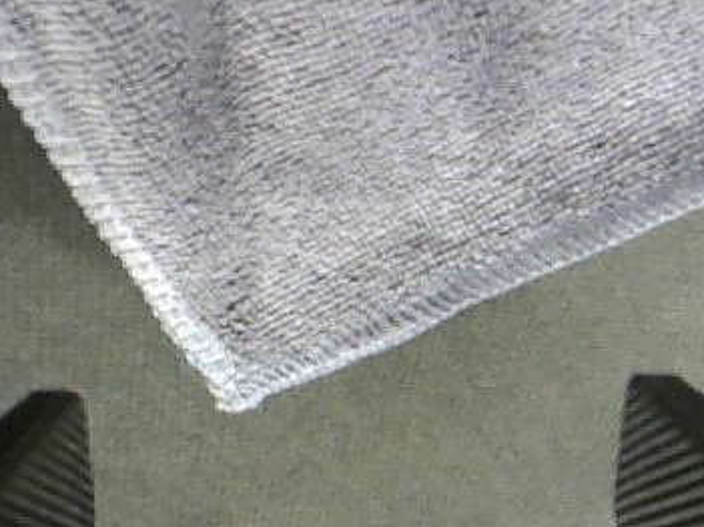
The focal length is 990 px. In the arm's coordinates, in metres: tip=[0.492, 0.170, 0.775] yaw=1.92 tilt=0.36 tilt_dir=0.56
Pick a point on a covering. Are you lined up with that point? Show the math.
Covering: pixel (251, 209)
Going straight down, the gripper lands at: (324, 228)
Offset right in the image ≈ -0.010 m
Offset up in the image ≈ 0.004 m
Image right, in the arm's axes = (cos(yaw), sin(yaw)) = (cos(1.92), sin(1.92)) = (-0.342, 0.940)
Image up, in the arm's axes = (-sin(yaw), cos(yaw)) = (-0.940, -0.342)
Move = offset right * image right + offset up * image up = -0.010 * (-0.342, 0.940) + 0.004 * (-0.940, -0.342) = (0.000, -0.011) m
New position = tip + move = (0.492, 0.170) + (0.000, -0.011) = (0.492, 0.159) m
Distance to move = sqrt(0.000^2 + (-0.011)^2) = 0.011 m
Lined up (within 0.02 m)? 0.011 < 0.02, so yes
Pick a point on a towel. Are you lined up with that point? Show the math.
Towel: pixel (472, 21)
Going straight down, the gripper lands at: (324, 228)
Offset right in the image ≈ 0.020 m
Offset up in the image ≈ 0.034 m
Image right, in the arm's axes = (cos(yaw), sin(yaw)) = (cos(1.92), sin(1.92)) = (-0.342, 0.940)
Image up, in the arm's axes = (-sin(yaw), cos(yaw)) = (-0.940, -0.342)
Move = offset right * image right + offset up * image up = 0.020 * (-0.342, 0.940) + 0.034 * (-0.940, -0.342) = (-0.039, 0.007) m
New position = tip + move = (0.492, 0.170) + (-0.039, 0.007) = (0.453, 0.177) m
Distance to move = sqrt((-0.039)^2 + 0.007^2) = 0.040 m
Lined up (within 0.02 m)? 0.040 >= 0.02, so no
